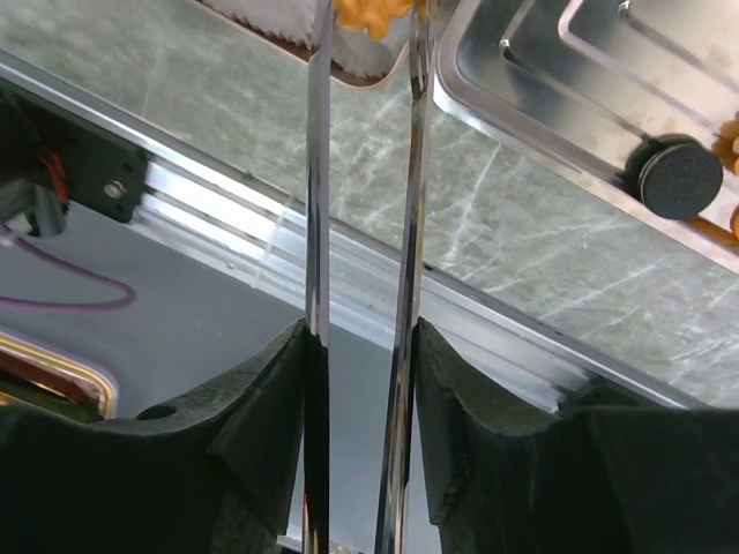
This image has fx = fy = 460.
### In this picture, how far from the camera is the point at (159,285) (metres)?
Somewhere near 0.408 metres.

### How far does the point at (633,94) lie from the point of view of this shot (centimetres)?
It's about 26.3 centimetres away.

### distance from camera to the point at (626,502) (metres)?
The point at (626,502) sits about 0.030 metres away.

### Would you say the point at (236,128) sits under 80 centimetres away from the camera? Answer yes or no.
Yes.

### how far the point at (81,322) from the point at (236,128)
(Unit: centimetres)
Somewhere around 28.6 centimetres.

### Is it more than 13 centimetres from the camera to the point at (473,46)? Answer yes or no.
Yes.

